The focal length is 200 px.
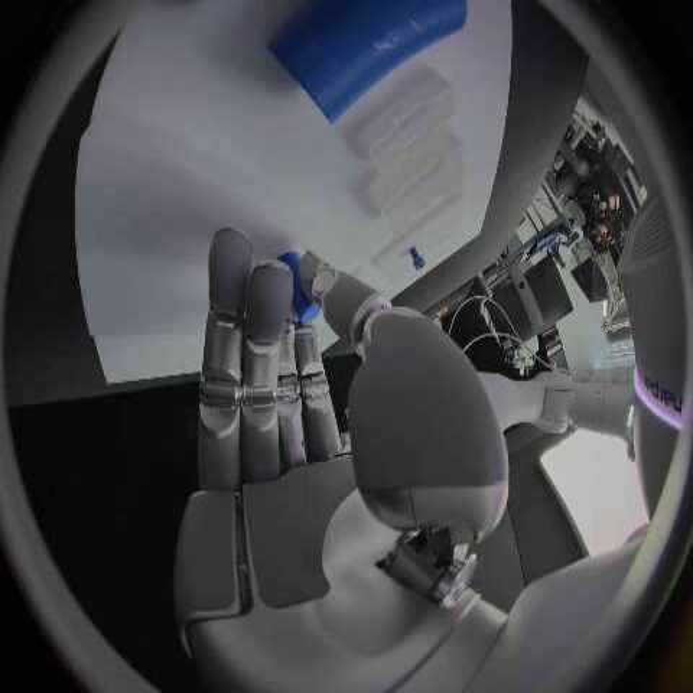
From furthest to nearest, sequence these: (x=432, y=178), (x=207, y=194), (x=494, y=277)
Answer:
(x=494, y=277) → (x=432, y=178) → (x=207, y=194)

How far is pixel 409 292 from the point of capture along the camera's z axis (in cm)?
37.8

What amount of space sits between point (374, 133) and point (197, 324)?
0.18 metres

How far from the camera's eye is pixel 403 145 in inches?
3.69

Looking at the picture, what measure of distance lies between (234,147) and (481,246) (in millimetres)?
447

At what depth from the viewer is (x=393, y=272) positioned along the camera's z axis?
25.4cm

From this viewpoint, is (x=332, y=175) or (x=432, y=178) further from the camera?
(x=432, y=178)

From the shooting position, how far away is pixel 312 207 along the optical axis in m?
0.11

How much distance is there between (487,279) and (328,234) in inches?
48.50

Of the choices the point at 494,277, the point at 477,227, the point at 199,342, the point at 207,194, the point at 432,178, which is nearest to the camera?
the point at 207,194

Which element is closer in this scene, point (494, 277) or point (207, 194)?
point (207, 194)

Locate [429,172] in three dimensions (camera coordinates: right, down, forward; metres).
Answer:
(0.069, -0.107, 0.119)

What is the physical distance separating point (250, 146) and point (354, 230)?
99 mm

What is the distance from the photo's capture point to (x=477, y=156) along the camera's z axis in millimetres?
114

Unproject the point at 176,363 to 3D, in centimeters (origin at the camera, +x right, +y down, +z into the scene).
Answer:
(-19.6, 1.7, 18.5)

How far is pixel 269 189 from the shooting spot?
0.296 feet

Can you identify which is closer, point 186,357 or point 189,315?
point 189,315

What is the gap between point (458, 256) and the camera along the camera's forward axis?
12.58 inches

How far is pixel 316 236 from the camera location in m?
0.14

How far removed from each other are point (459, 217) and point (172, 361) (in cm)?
37.0

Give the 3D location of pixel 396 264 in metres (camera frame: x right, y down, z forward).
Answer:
(0.072, -0.084, 0.238)

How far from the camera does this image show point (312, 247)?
14.7 centimetres
